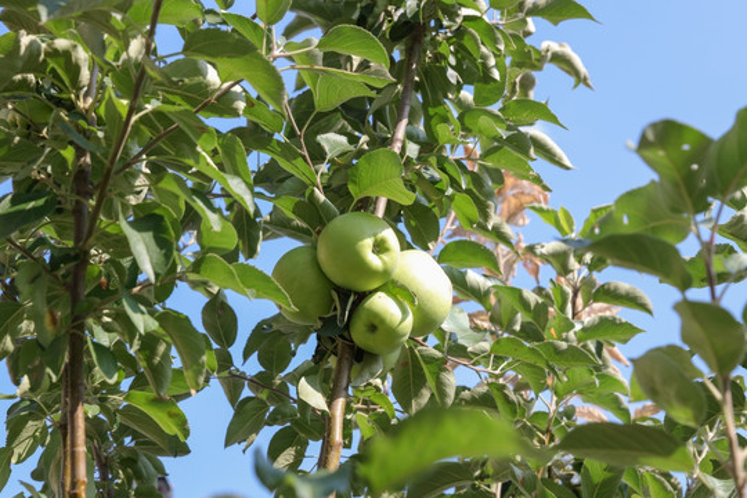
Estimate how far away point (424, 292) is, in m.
1.848
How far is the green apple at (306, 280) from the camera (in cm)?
183.0
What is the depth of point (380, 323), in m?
1.801
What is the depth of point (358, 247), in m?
1.810
